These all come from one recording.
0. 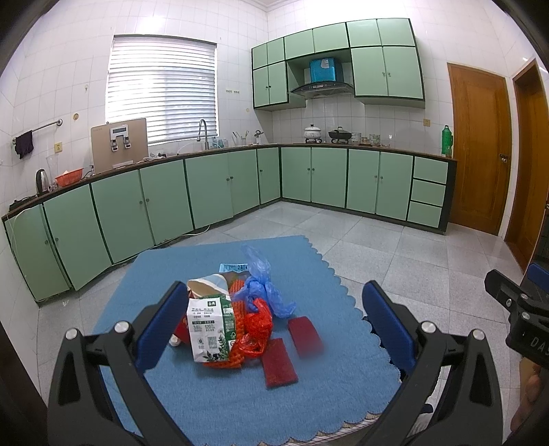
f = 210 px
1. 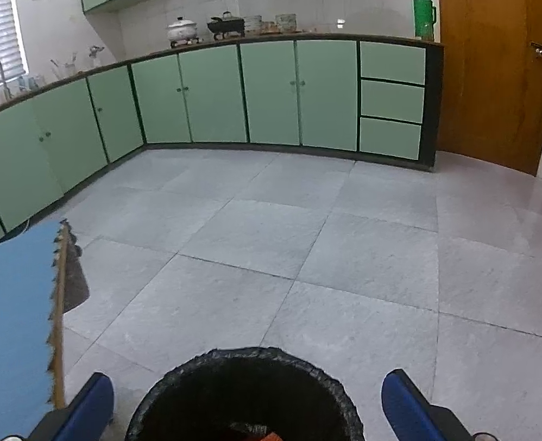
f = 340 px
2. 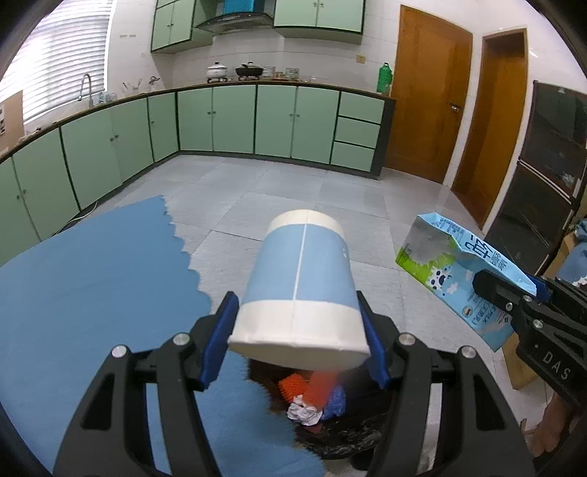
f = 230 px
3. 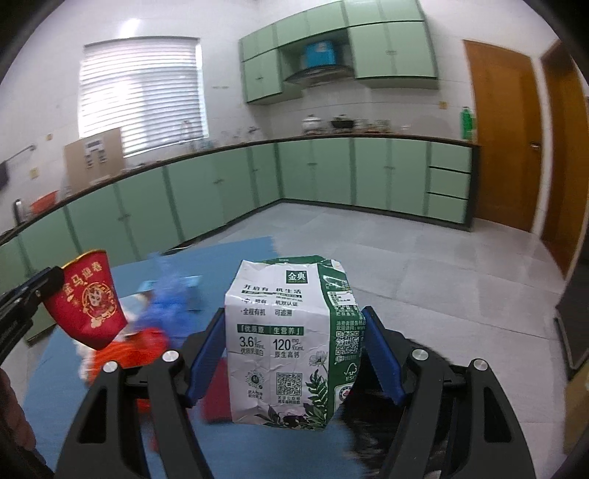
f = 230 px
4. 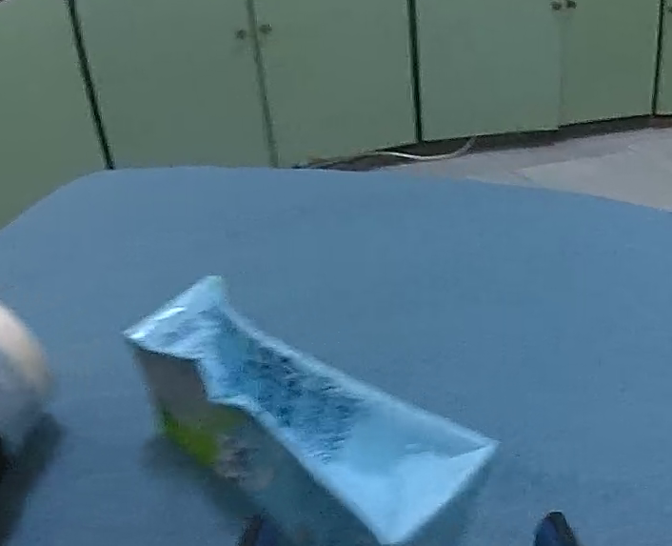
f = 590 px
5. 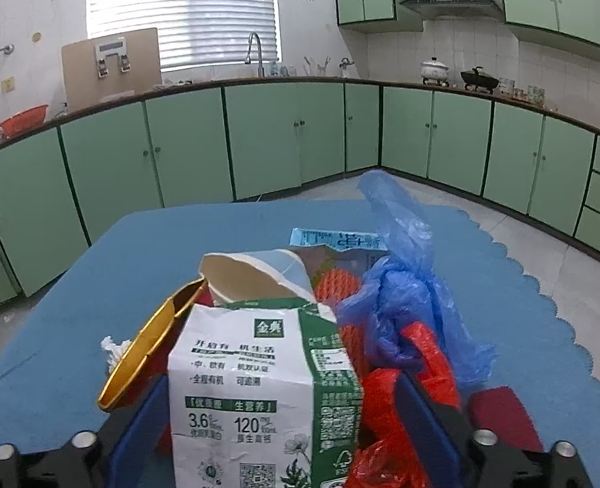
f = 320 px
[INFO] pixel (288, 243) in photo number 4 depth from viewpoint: 31 cm.
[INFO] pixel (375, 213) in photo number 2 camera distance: 145 cm.
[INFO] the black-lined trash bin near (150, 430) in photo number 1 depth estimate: 41 cm.
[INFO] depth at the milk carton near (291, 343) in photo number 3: 10 cm.
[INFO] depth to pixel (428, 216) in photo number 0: 178 cm.
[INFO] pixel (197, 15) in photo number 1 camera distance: 241 cm.
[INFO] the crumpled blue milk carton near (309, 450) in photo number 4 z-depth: 13 cm.
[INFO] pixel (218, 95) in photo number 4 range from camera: 151 cm.
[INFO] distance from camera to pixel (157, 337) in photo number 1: 93 cm.
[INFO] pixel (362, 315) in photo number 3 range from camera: 11 cm.
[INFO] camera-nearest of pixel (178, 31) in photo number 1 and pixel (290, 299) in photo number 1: Pixel (290, 299) in photo number 1.
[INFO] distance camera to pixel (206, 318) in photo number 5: 14 cm.
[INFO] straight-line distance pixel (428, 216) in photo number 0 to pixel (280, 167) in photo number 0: 195 cm.
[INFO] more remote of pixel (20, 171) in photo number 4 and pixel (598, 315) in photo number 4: Pixel (20, 171) in photo number 4.
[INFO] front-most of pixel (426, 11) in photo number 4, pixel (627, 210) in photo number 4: Pixel (627, 210) in photo number 4.
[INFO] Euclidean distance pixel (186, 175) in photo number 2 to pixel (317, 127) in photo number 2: 121 cm.
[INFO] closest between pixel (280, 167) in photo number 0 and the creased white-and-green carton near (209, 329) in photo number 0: The creased white-and-green carton near (209, 329) in photo number 0.
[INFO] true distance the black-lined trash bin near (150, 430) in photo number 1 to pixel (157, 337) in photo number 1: 54 cm.
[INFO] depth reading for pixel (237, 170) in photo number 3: 211 cm.
